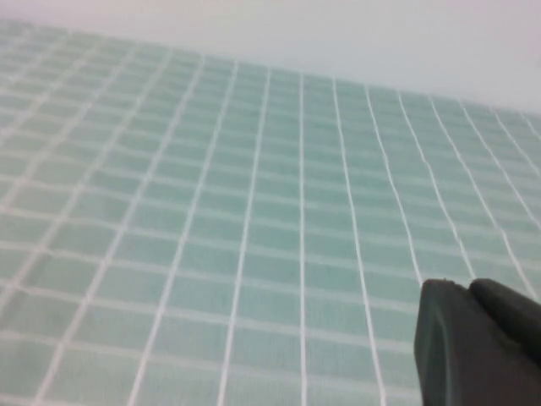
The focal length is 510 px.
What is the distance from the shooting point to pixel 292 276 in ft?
1.258

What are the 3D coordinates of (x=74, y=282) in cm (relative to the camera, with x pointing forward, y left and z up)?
(34.1, 12.7, -4.5)

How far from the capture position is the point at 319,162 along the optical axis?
1.764 ft

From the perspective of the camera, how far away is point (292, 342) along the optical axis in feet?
1.084

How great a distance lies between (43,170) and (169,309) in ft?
0.631

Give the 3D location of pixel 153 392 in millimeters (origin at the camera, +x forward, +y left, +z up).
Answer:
(284, 63, -98)

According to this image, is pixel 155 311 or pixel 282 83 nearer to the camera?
pixel 155 311

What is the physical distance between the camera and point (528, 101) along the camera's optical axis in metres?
0.768

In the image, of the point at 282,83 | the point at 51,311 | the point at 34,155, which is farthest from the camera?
the point at 282,83

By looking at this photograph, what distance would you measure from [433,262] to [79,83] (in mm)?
432

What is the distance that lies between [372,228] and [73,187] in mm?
257

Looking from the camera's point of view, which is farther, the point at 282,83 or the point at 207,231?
the point at 282,83

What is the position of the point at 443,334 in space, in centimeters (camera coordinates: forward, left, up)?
(9.0, -3.1, -2.1)

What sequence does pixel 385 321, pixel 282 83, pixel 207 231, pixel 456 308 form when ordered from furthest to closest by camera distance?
1. pixel 282 83
2. pixel 207 231
3. pixel 385 321
4. pixel 456 308

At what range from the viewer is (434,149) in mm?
612

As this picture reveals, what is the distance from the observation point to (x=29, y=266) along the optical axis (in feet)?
1.137

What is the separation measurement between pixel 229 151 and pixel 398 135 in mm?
225

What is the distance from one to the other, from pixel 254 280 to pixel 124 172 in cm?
17.0

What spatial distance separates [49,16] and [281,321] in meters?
0.604

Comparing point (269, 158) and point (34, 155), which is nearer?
point (34, 155)

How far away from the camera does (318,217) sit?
17.87 inches

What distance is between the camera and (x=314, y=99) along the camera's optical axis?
67.5 centimetres

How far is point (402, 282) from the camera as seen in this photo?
0.400 metres
